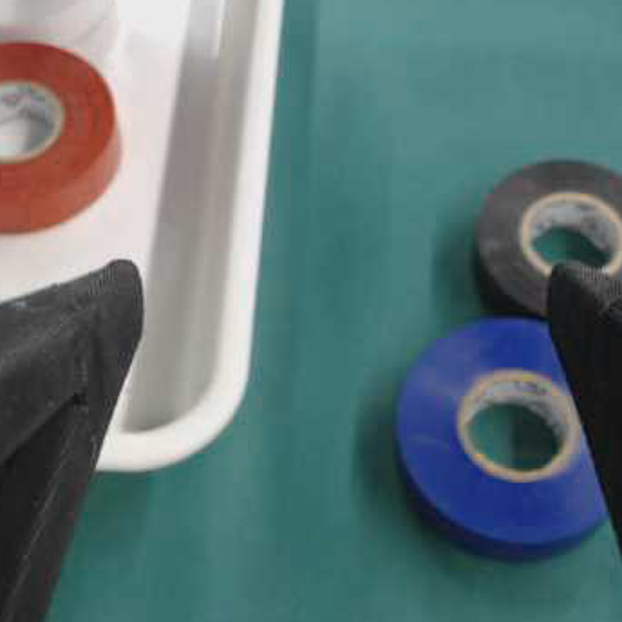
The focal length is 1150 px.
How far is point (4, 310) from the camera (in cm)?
13.5
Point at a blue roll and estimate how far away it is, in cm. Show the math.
Location: (499, 512)
Endpoints: (454, 333), (526, 557)
Apparent size = √((526 - 454)² + (557 - 333)²) = 235 px
Actual size ≈ 7.4 cm
Depth = focal length × actual size / apparent size = 1150 × 7.4 / 235 = 36.2 cm
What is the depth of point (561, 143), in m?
0.442
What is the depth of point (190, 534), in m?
0.357
